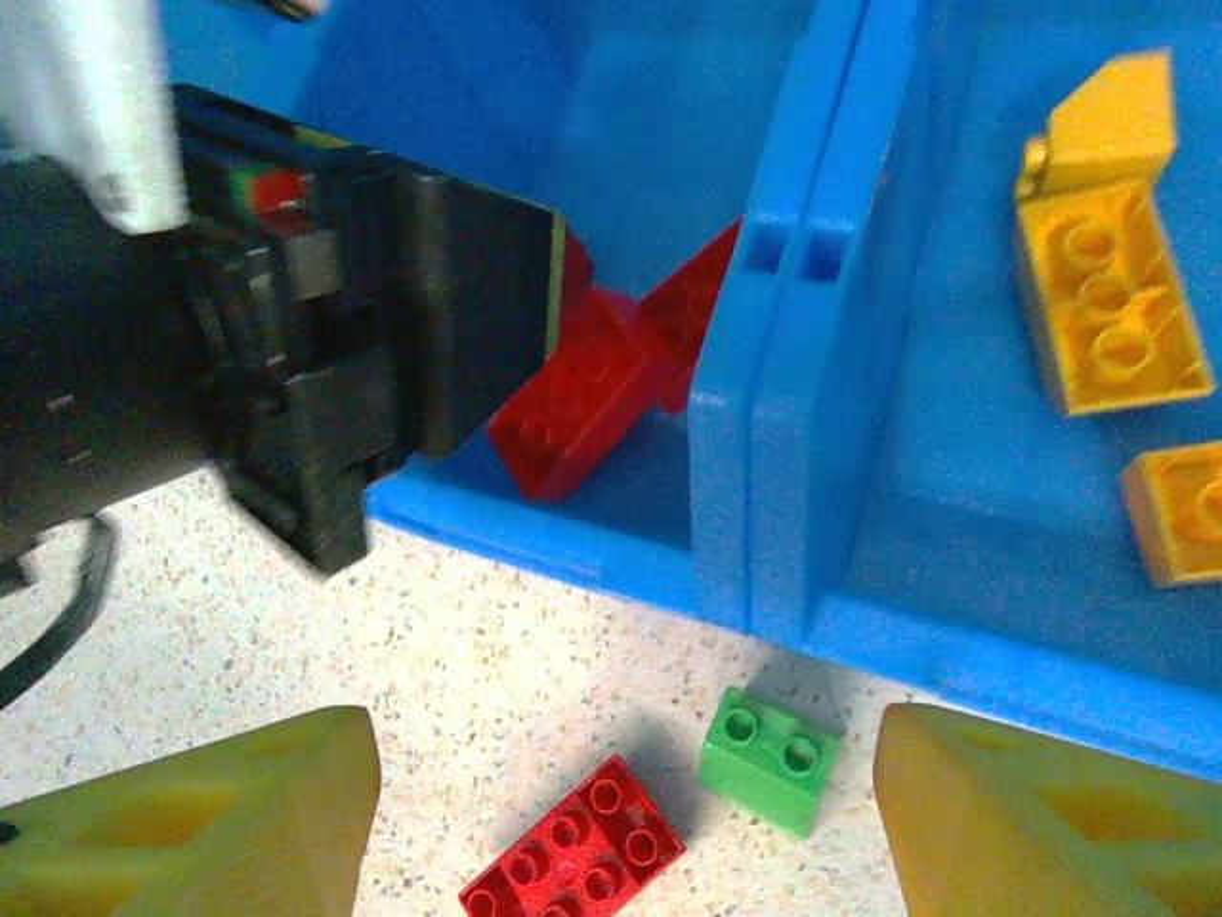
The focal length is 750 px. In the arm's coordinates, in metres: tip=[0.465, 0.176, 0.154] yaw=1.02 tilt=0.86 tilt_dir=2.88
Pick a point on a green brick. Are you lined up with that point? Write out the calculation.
Green brick: at (770, 759)
Spot straight below the gripper: (759, 741)
Gap right in the picture ~ 0.002 m
Gap up in the picture ~ -0.005 m
Picture right, in the arm's axes = (cos(yaw), sin(yaw)) = (cos(1.02), sin(1.02)) = (0.523, 0.852)
Picture up, in the arm's axes = (-sin(yaw), cos(yaw)) = (-0.852, 0.523)
Move = gap right * picture right + gap up * picture up = 0.002 * (0.523, 0.852) + (-0.005) * (-0.852, 0.523) = (0.005, -0.001) m
Goal = tip + move = (0.465, 0.176) + (0.005, -0.001) = (0.470, 0.175) m
Distance to move = sqrt(0.005**2 + (-0.001)**2) = 0.005 m
Lined up (within 0.02 m)? 0.005 < 0.02, so yes
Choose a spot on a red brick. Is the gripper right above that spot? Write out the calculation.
Red brick: at (575, 866)
Spot straight below the gripper: (759, 741)
Gap right in the picture ~ -0.056 m
Gap up in the picture ~ -0.033 m
Picture right, in the arm's axes = (cos(yaw), sin(yaw)) = (cos(1.02), sin(1.02)) = (0.523, 0.852)
Picture up, in the arm's axes = (-sin(yaw), cos(yaw)) = (-0.852, 0.523)
Move = gap right * picture right + gap up * picture up = -0.056 * (0.523, 0.852) + (-0.033) * (-0.852, 0.523) = (-0.001, -0.065) m
Goal = tip + move = (0.465, 0.176) + (-0.001, -0.065) = (0.464, 0.111) m
Distance to move = sqrt((-0.001)**2 + (-0.065)**2) = 0.065 m
Lined up (within 0.02 m)? 0.065 >= 0.02, so no
